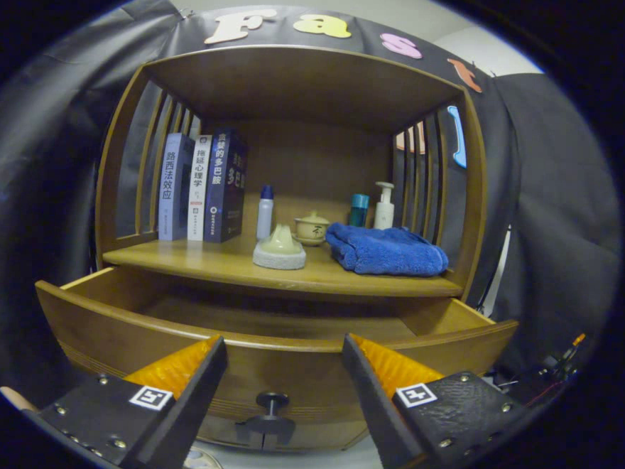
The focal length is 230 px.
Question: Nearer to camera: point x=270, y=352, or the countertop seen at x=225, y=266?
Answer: Point x=270, y=352

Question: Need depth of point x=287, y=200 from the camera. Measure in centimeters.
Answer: Around 60.8cm

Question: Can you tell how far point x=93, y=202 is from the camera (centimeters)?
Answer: Around 47.2cm

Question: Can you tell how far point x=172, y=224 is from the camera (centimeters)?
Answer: Around 40.5cm

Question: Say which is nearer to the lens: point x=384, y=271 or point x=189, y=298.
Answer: Point x=384, y=271

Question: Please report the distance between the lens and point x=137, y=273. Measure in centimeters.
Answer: Around 29.9cm

